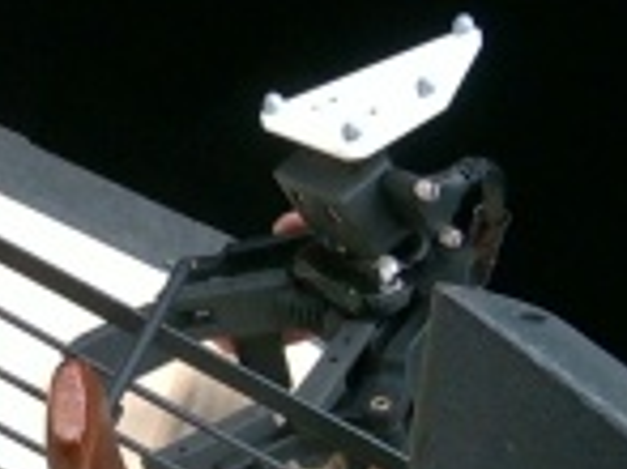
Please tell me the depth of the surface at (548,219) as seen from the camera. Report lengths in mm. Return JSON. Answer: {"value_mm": 1412}
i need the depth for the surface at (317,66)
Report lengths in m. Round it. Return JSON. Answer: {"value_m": 1.32}
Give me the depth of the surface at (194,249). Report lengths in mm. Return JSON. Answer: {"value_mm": 1512}
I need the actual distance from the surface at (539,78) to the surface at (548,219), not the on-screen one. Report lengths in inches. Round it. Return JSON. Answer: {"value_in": 8}
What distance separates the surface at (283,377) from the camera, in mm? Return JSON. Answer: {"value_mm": 347}
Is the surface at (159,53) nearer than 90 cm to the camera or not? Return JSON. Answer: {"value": false}
